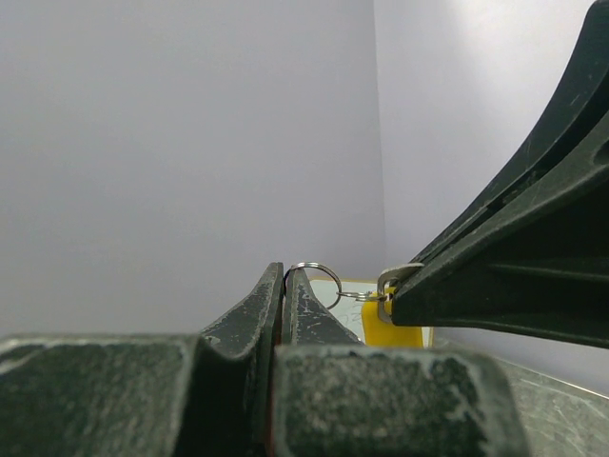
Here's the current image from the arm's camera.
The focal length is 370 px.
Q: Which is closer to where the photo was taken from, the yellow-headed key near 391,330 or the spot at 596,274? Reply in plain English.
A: Measured from the camera, the closer of the yellow-headed key near 391,330 and the spot at 596,274 is the spot at 596,274.
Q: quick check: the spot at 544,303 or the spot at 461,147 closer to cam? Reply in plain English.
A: When the spot at 544,303 and the spot at 461,147 are compared by distance to the camera, the closer is the spot at 544,303.
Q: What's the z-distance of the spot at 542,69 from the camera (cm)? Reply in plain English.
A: The distance from the camera to the spot at 542,69 comes out to 64.5 cm.
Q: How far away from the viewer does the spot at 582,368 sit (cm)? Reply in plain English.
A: The distance from the camera to the spot at 582,368 comes out to 67.2 cm.
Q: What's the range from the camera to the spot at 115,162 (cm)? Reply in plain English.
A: The distance from the camera to the spot at 115,162 is 62.4 cm.
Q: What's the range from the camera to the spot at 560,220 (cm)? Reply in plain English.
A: The estimated depth of the spot at 560,220 from the camera is 11.2 cm.
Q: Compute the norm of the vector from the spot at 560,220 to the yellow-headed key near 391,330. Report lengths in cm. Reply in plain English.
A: In the real scene, the spot at 560,220 and the yellow-headed key near 391,330 are separated by 7.0 cm, point to point.
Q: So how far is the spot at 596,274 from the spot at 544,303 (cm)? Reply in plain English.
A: Measured in 3D, the distance from the spot at 596,274 to the spot at 544,303 is 1.9 cm.
